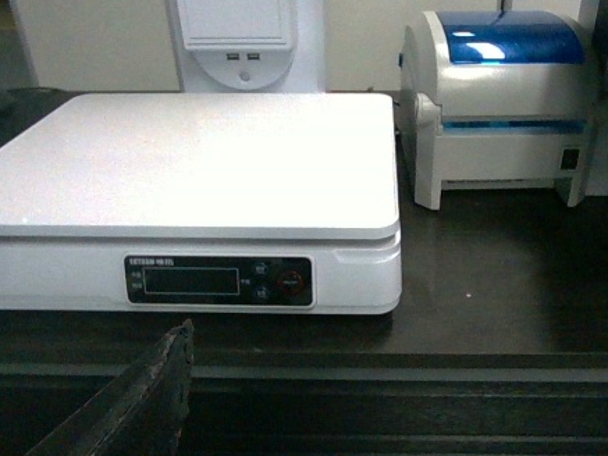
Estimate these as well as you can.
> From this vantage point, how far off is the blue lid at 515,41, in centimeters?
49 cm.
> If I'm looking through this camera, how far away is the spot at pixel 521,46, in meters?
0.49 m.
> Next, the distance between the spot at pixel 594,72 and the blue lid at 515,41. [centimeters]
8 cm.
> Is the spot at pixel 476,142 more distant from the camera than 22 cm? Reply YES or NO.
YES.
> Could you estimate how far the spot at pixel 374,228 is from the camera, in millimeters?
374 mm.
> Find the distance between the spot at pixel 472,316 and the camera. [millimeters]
419 mm.
